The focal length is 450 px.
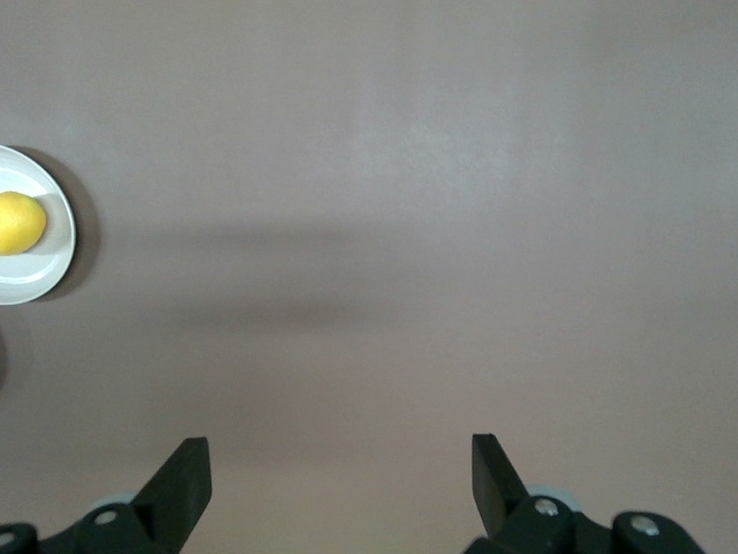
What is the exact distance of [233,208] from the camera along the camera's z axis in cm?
56.9

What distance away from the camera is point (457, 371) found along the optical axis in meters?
0.610

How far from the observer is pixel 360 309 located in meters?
0.594

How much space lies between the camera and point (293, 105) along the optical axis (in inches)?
21.41

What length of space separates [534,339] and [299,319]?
1.043 ft

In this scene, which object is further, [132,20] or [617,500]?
[617,500]

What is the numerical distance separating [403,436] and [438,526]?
0.157 m

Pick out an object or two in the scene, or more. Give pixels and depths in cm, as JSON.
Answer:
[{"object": "lemon", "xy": [21, 224], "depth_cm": 52.3}, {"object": "beige plate", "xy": [49, 269], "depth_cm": 57.5}]

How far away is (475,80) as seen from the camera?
538 millimetres

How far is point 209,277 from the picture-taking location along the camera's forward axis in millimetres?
587

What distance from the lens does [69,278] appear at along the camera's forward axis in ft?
1.928

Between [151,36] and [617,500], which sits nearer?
[151,36]

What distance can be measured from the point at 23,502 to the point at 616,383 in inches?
34.30

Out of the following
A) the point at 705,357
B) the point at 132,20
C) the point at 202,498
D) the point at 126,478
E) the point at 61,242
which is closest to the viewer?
the point at 202,498

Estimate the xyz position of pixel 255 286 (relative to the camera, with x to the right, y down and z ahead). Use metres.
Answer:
(-0.154, 0.011, 0.588)

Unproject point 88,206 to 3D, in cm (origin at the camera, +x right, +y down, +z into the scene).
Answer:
(-36.5, -9.4, 56.9)

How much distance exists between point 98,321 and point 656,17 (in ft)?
2.623

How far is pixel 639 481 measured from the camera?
2.110 ft
